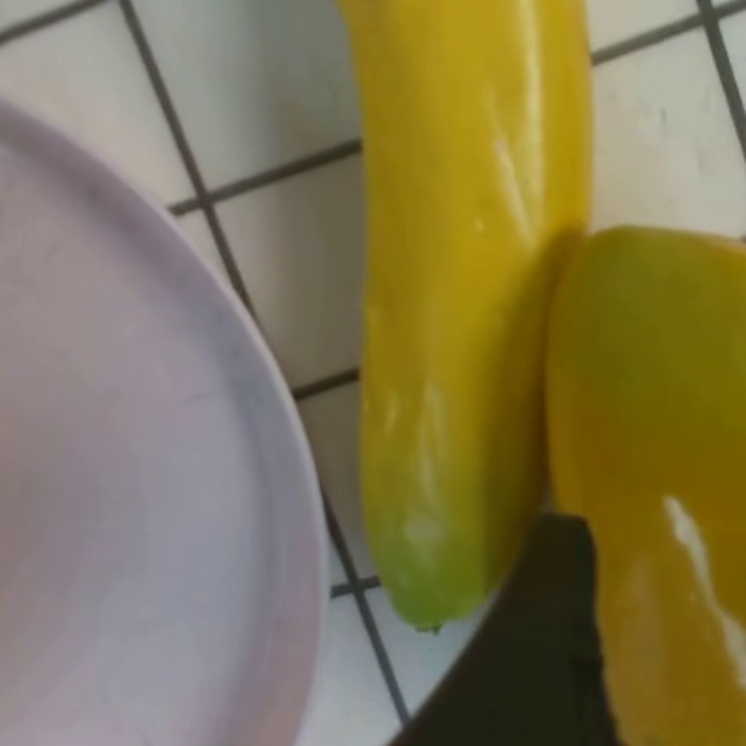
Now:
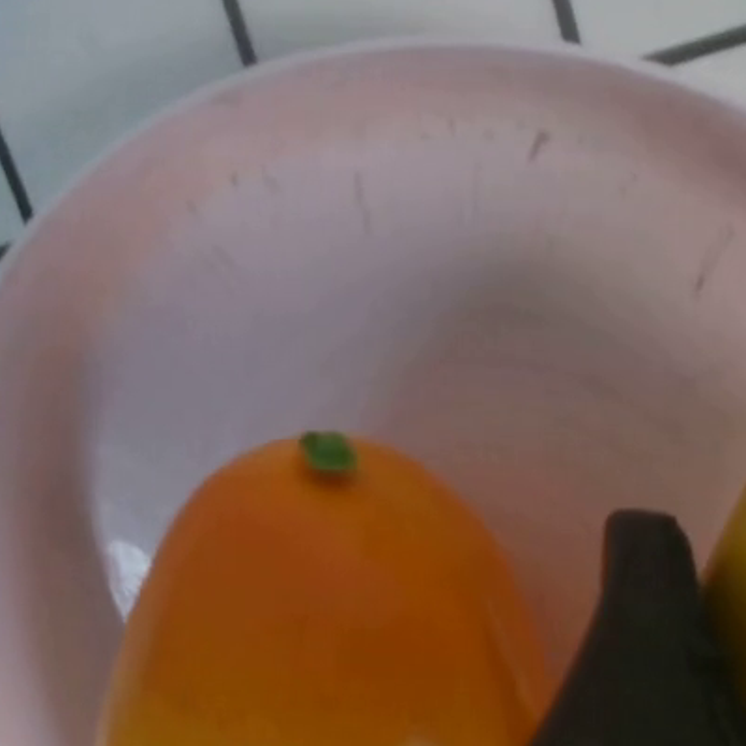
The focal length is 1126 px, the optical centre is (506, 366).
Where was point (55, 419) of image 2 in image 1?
out of view
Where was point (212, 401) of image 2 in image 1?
out of view
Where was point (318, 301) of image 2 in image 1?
out of view
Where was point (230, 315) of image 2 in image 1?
out of view
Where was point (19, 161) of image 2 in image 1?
out of view
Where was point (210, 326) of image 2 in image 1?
out of view
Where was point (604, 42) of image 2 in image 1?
out of view
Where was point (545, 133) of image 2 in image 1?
out of view
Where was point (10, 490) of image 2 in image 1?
out of view
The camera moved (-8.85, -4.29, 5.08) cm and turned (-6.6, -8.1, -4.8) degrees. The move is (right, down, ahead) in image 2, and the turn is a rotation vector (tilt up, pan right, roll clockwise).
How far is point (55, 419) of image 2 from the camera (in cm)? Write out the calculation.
In image 1: out of view, so can't triangulate
Depth: about 19.0 cm
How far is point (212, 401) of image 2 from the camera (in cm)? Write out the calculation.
In image 1: out of view, so can't triangulate
Depth: about 18.8 cm
